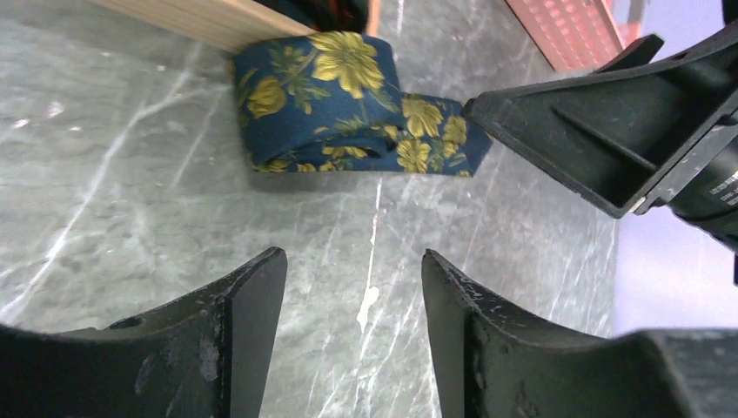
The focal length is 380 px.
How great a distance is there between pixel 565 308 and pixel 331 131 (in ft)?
1.590

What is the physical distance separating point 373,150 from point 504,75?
25.7 cm

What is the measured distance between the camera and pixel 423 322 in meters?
0.324

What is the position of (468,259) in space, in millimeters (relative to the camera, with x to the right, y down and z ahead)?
(98, 46, 365)

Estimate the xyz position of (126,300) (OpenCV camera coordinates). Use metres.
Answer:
(-0.116, 0.043, 0.180)

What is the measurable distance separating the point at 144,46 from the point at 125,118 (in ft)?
0.122

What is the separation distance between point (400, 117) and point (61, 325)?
190 millimetres

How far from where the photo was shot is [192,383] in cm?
7.0

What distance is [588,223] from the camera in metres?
0.573

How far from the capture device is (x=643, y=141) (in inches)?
6.34

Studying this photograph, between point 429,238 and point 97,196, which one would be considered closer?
point 97,196

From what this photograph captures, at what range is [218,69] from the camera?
20.4 centimetres

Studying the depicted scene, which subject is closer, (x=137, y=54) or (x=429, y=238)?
(x=137, y=54)

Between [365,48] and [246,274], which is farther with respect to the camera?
[365,48]

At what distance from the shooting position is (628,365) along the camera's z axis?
36 mm

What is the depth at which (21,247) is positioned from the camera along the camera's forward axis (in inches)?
6.08

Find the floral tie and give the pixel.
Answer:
(348, 96)

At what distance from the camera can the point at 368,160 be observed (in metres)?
0.262
